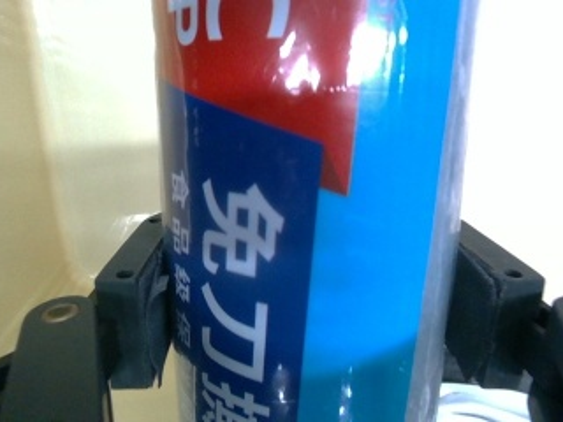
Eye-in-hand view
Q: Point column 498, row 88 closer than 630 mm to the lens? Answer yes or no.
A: Yes
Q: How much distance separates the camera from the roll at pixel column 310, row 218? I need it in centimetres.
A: Looks like 6 cm.
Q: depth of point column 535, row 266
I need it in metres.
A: Estimated at 0.36 m.
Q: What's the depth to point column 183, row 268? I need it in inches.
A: Close to 3 in.
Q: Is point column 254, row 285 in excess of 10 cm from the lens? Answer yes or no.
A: No
